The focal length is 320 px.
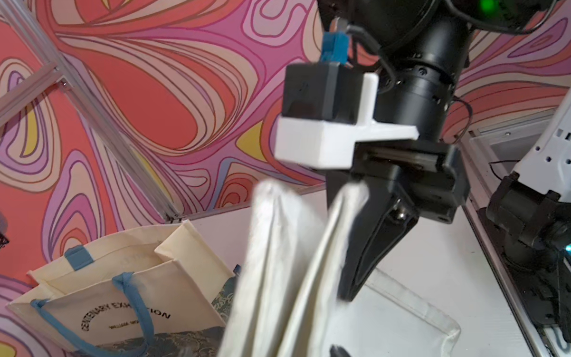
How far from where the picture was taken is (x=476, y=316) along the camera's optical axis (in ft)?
1.592

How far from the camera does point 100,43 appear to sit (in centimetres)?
64.7

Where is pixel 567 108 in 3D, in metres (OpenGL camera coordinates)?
(0.330, 0.077, -0.408)

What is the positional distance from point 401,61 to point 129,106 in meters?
0.679

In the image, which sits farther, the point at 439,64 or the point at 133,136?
the point at 133,136

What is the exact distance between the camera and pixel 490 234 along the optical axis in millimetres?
560

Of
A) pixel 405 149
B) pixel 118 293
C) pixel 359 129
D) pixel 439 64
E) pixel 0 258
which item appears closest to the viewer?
pixel 359 129

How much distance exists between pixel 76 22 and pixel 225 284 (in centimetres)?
57.7

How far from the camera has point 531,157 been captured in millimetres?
435

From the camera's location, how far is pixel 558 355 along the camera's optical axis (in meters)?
0.429

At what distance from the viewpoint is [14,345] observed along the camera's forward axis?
49.5cm

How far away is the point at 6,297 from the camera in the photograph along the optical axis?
0.501 metres

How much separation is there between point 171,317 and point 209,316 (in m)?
0.063

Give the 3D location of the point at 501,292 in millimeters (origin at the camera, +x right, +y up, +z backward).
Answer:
(319, -159, -500)

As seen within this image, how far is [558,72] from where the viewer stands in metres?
0.669

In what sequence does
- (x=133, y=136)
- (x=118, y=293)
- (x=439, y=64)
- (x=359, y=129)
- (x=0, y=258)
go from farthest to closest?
(x=133, y=136)
(x=0, y=258)
(x=118, y=293)
(x=439, y=64)
(x=359, y=129)

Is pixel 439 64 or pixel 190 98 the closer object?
pixel 439 64

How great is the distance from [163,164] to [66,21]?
36.4cm

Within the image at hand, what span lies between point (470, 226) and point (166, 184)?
0.733 m

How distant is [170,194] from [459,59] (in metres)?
0.824

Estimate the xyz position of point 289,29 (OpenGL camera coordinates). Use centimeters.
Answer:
(0.5, 26.5, -61.8)

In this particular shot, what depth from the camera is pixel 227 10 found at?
23.61 inches

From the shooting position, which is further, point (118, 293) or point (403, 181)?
point (118, 293)
